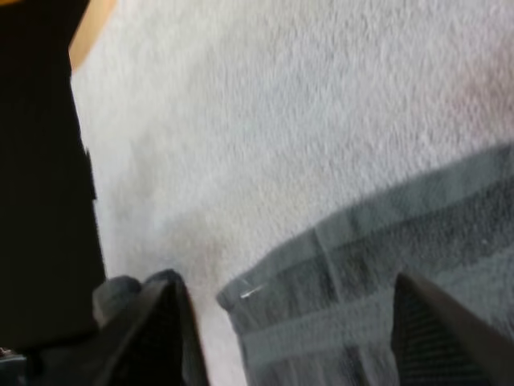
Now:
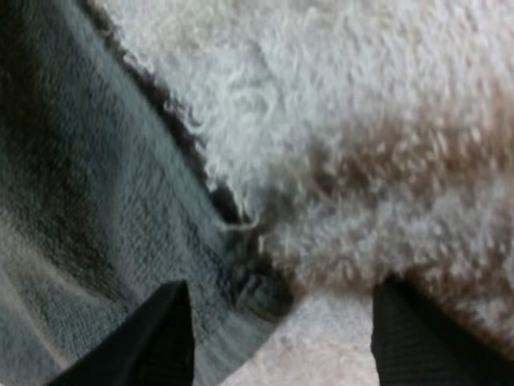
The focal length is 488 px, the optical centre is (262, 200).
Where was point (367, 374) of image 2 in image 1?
out of view
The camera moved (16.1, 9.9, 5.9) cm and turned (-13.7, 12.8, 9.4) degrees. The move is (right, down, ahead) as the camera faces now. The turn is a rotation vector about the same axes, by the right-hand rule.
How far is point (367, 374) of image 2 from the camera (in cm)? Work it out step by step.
Match in image 1: out of view, so can't triangulate
Depth ≈ 13.3 cm
